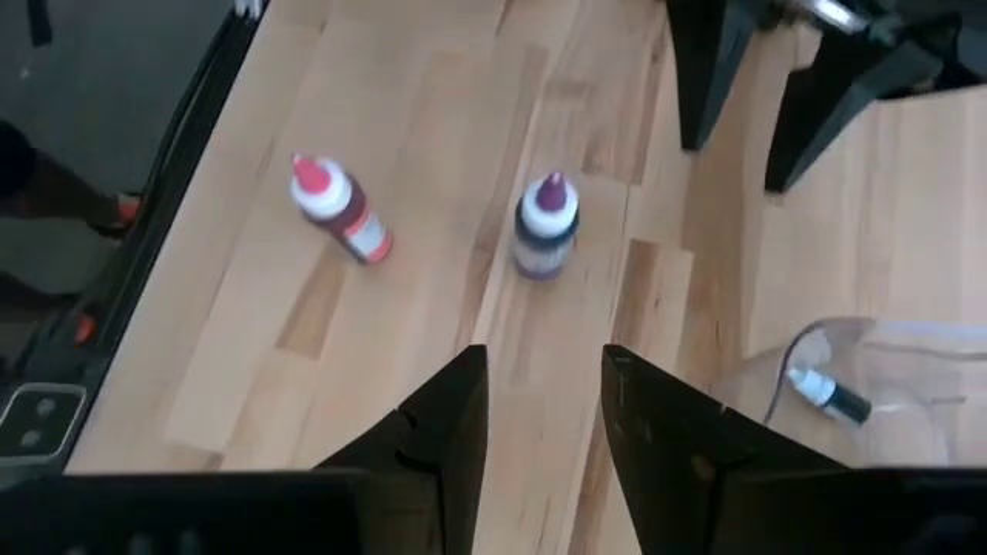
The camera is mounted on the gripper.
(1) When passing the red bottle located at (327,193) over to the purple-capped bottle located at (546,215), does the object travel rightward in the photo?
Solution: yes
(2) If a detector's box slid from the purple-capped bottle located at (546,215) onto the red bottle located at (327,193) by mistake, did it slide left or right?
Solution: left
